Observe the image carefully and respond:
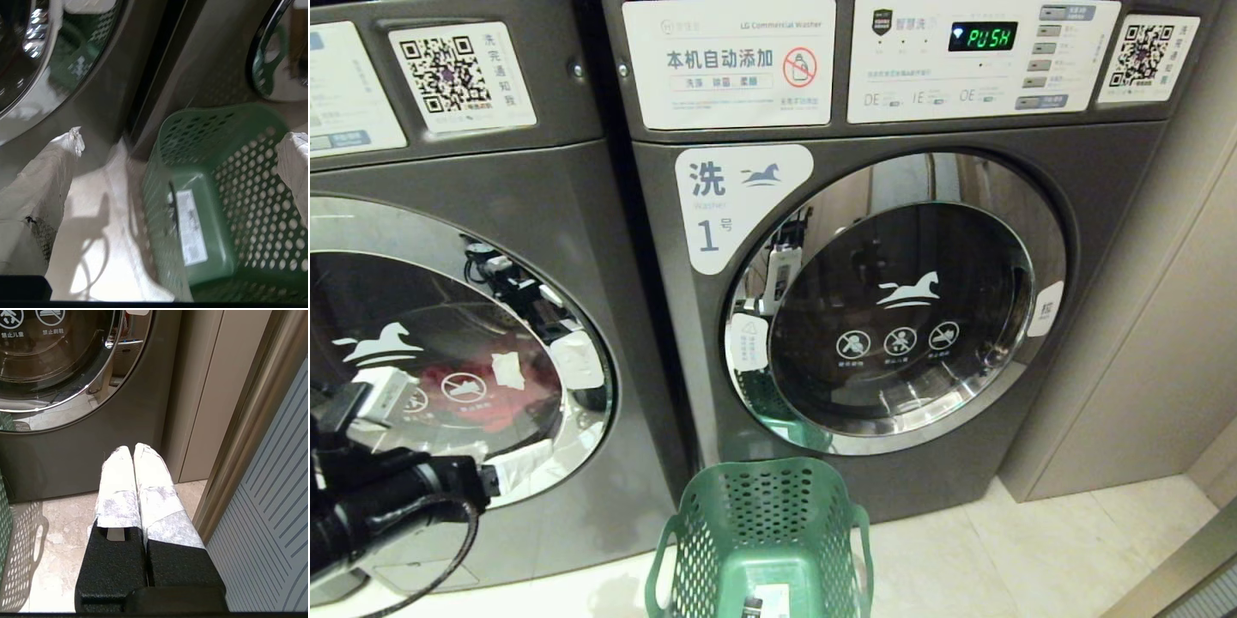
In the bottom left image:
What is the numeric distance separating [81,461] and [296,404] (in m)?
0.572

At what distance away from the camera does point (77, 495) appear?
0.871 meters

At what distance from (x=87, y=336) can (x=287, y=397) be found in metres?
0.388

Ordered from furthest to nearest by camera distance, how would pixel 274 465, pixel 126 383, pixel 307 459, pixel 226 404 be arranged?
pixel 226 404
pixel 126 383
pixel 274 465
pixel 307 459

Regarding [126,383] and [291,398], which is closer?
[291,398]

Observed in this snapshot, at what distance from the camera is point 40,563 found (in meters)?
0.711

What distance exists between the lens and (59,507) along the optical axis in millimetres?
831

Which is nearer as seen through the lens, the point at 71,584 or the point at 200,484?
the point at 71,584

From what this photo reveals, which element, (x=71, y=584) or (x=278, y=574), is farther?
(x=71, y=584)

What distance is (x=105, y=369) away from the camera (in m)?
0.572

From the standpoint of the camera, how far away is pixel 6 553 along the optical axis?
2.235 ft

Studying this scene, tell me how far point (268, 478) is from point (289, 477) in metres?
0.035

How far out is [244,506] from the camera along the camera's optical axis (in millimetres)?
424

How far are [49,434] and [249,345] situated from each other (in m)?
0.495

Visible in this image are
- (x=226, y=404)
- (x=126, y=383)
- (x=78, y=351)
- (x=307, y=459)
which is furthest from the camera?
(x=226, y=404)

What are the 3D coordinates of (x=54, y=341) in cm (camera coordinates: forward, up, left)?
(50.9, 23.7, 19.3)

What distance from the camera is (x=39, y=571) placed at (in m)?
0.696

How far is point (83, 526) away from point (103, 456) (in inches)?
8.67

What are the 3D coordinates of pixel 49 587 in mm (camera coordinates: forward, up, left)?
(672, -319, 268)

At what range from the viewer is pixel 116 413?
26.77 inches

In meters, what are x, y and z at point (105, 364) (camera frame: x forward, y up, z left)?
(0.566, 0.208, 0.103)

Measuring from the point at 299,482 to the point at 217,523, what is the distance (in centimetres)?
20.6

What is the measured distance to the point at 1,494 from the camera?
2.048ft
